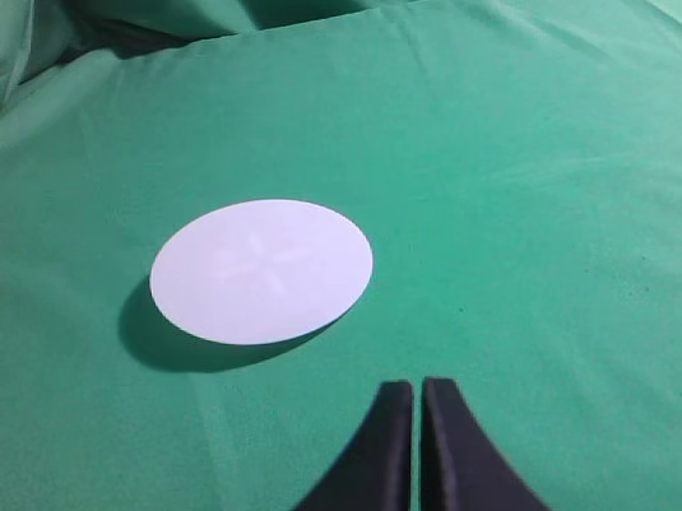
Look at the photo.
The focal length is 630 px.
Input: How far is it, along the gripper's heading, from the fingertips to the flat white round plate @ (260,270) in cm? No need to be exact. Return JSON.
Output: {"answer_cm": 22}
Input: how much left or right till im lined up with the flat white round plate @ (260,270)
Use cm. No need to be exact. Return JSON. Count right as positive.
Output: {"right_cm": -8}
